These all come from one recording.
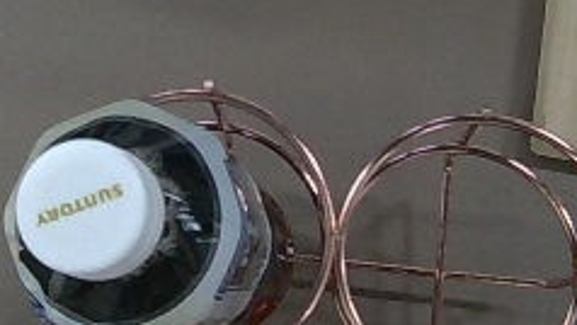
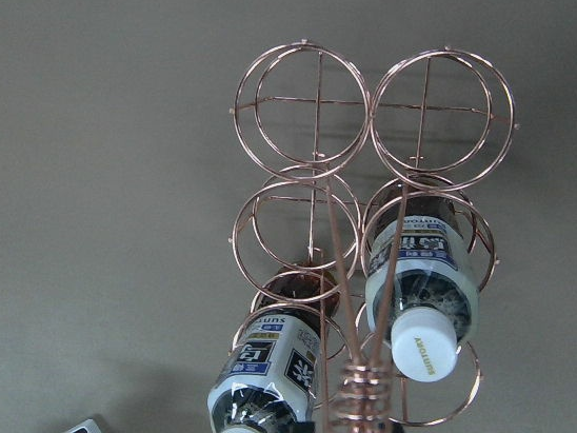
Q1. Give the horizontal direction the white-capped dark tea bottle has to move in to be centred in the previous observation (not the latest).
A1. right

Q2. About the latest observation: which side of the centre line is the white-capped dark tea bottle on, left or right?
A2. right

